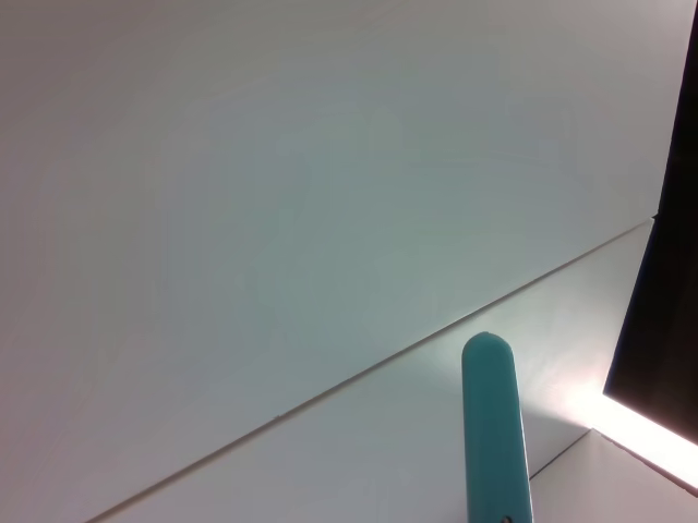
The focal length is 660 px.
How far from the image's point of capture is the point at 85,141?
37.6cm

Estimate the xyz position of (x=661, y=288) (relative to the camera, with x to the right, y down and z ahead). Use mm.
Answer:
(1378, 103, 2895)

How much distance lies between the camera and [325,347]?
570 millimetres

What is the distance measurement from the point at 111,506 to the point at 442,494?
453mm

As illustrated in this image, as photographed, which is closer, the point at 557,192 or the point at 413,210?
the point at 413,210

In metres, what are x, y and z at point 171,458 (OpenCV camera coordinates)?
(-0.129, 0.148, 0.509)

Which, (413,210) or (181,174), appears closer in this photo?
(181,174)

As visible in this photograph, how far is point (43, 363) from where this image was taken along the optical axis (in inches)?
16.22

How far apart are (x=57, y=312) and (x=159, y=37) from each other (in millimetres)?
174

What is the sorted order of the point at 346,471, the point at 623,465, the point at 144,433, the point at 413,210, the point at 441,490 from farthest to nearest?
the point at 623,465
the point at 441,490
the point at 346,471
the point at 413,210
the point at 144,433

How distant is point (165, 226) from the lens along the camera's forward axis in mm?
427

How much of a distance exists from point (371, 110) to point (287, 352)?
8.02 inches

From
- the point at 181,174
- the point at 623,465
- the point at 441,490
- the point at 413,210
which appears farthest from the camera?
the point at 623,465

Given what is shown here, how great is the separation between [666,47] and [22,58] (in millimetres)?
700

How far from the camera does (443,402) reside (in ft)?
2.417

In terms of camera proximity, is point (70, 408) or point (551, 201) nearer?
point (70, 408)

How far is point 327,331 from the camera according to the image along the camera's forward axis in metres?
0.564

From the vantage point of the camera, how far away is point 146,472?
0.500m

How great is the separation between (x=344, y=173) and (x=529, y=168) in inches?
9.87

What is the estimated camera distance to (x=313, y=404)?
0.587 meters

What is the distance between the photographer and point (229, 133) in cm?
43.2

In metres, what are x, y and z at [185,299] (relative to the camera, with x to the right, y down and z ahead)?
(-0.107, 0.024, 0.458)

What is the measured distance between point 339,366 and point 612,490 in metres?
0.630
